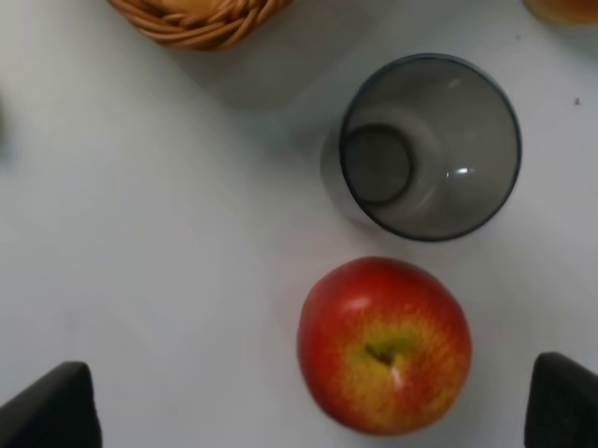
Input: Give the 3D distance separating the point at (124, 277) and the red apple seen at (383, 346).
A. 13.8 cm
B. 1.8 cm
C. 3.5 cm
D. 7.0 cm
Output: A. 13.8 cm
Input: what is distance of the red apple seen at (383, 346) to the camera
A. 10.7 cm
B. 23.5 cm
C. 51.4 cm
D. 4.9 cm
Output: B. 23.5 cm
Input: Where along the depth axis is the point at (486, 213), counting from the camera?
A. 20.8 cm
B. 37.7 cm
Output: A. 20.8 cm
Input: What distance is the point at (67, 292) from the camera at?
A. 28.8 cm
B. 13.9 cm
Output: A. 28.8 cm
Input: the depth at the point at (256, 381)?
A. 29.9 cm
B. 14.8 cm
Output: A. 29.9 cm
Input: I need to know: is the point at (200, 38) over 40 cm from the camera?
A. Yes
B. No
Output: B. No
